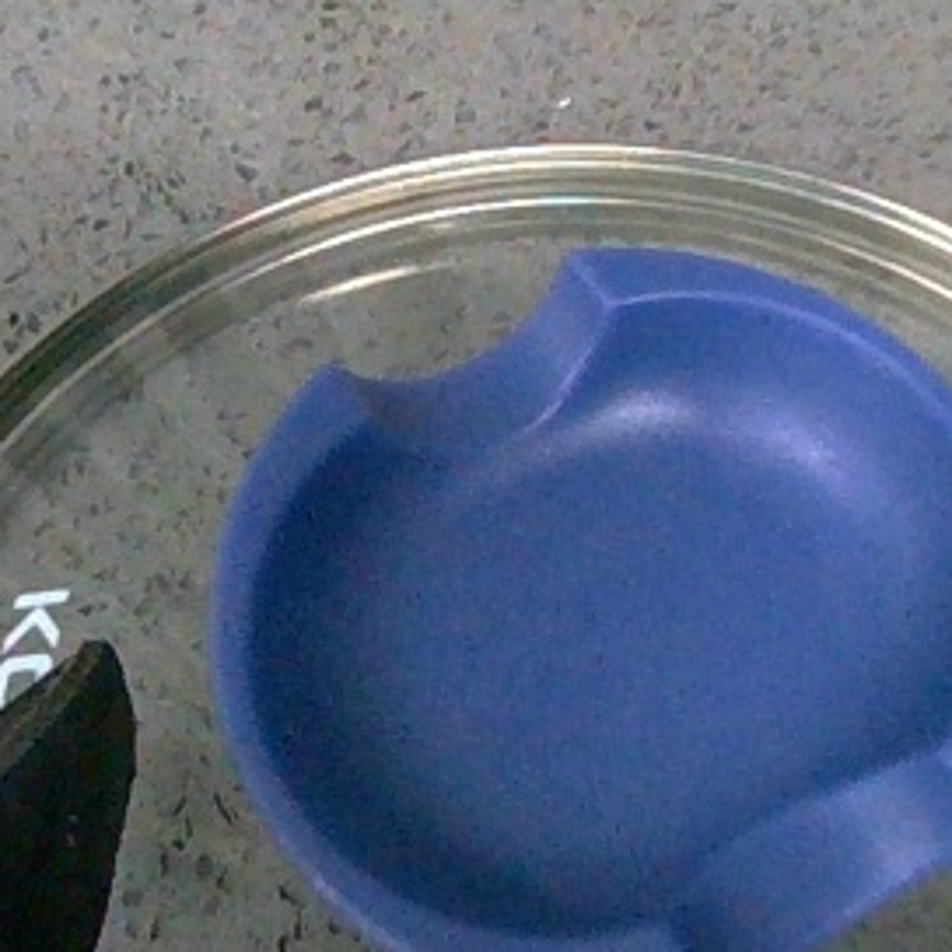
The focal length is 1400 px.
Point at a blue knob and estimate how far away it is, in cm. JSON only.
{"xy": [638, 670], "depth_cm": 10.1}
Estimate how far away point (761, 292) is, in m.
0.107
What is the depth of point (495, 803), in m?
0.095
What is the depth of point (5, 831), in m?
0.081
